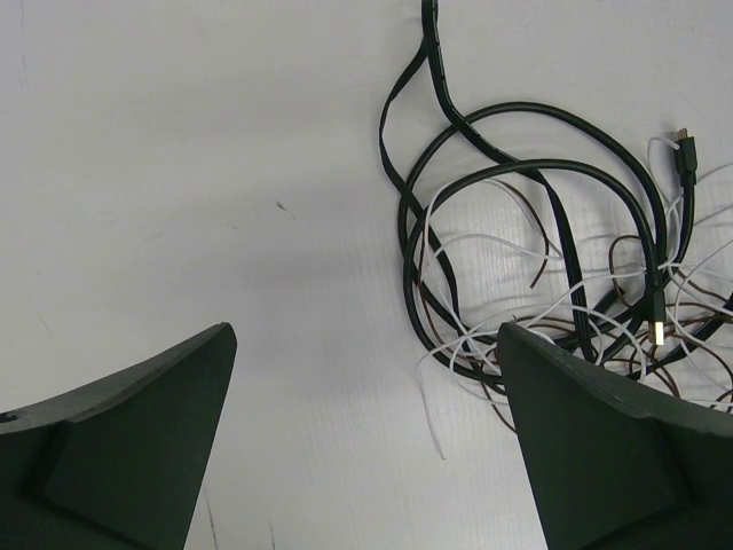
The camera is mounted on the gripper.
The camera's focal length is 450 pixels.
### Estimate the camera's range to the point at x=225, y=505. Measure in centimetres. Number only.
30.4

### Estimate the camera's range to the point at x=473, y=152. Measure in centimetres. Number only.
27.2

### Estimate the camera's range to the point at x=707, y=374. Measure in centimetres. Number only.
27.0

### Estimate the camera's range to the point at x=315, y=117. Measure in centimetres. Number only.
27.8

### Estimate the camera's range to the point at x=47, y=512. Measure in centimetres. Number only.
6.6

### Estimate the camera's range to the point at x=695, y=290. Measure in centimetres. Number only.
26.7

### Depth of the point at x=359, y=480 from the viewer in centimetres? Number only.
29.5

